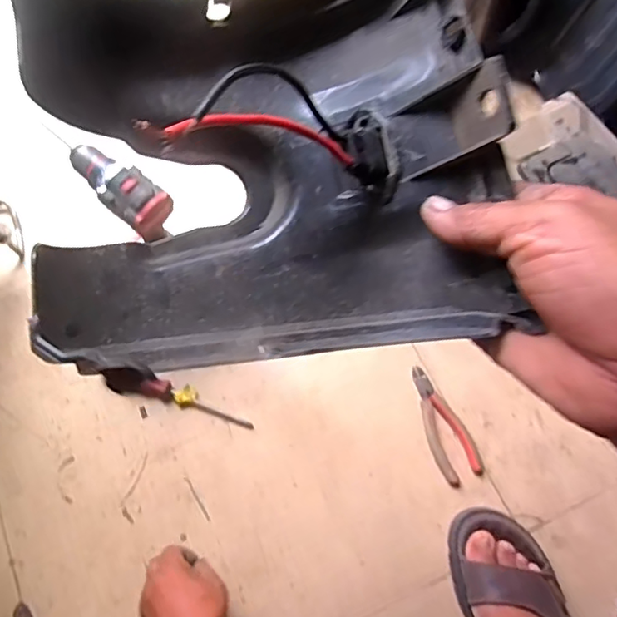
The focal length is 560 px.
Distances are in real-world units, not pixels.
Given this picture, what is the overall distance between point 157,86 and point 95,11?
5.1cm

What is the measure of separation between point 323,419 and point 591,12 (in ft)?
2.35

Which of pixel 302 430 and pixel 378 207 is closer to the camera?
pixel 378 207

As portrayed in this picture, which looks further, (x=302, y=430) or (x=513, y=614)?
(x=302, y=430)

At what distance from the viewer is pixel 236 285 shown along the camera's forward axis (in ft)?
0.99

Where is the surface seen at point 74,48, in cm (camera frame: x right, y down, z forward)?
(-12.0, -13.4, 26.4)

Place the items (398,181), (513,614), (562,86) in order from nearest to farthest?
(398,181)
(513,614)
(562,86)

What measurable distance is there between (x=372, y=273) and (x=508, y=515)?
56.5 centimetres

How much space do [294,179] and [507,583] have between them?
57.6 cm

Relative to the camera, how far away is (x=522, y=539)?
732 millimetres

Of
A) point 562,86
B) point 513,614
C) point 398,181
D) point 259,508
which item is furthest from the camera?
point 562,86

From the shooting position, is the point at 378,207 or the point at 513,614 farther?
the point at 513,614

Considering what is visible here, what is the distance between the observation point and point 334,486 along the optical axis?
752 millimetres

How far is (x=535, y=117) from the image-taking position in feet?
2.71

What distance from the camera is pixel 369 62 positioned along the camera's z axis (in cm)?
31.4

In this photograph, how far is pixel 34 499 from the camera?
0.71 meters

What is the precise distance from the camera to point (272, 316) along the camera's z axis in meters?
0.30

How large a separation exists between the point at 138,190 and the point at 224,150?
0.31 metres

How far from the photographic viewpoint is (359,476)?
761mm

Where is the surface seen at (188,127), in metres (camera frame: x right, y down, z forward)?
(-0.049, -0.074, 0.217)

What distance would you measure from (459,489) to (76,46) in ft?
2.28

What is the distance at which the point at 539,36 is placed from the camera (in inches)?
36.16

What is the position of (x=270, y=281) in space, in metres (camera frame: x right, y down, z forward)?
(-0.022, -0.016, 0.307)
